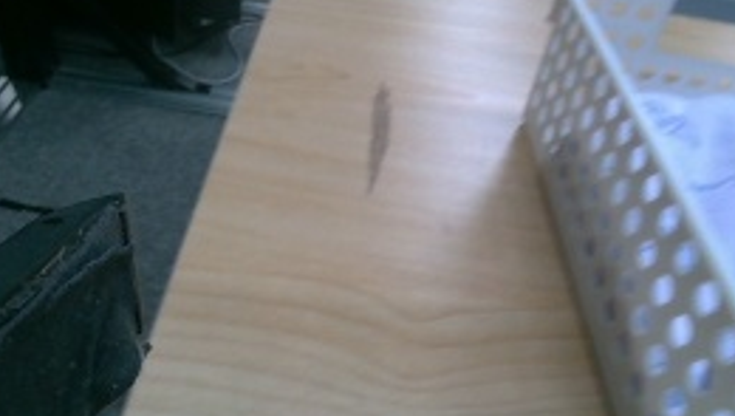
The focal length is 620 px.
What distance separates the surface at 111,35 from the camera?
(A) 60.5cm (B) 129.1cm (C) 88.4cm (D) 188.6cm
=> B
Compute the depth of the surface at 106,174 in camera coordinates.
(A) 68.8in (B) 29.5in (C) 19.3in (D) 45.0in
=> D
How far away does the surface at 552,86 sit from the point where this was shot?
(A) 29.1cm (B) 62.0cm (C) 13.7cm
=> A
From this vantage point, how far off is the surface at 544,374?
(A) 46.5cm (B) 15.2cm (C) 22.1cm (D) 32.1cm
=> C
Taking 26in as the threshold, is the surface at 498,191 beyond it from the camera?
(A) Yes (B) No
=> B
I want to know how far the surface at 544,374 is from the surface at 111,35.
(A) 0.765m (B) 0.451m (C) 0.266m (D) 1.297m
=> D
